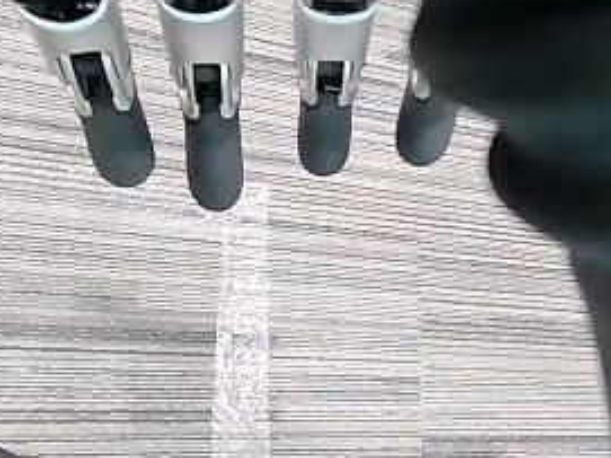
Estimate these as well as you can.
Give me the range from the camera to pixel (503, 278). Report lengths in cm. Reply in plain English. Relative to the camera, pixel (503, 278) sits at a depth of 70.8 centimeters.
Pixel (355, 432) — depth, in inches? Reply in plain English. From the lens, pixel (355, 432) is about 23.9 inches away.
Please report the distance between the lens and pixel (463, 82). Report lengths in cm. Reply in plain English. The distance between the lens and pixel (463, 82) is 6.1 centimeters.
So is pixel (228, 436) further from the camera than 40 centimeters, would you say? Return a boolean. True
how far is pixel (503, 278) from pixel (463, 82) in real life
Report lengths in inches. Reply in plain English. Pixel (463, 82) and pixel (503, 278) are 26.7 inches apart.
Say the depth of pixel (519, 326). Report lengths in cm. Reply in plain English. The range from the camera to pixel (519, 326) is 70.5 centimeters.
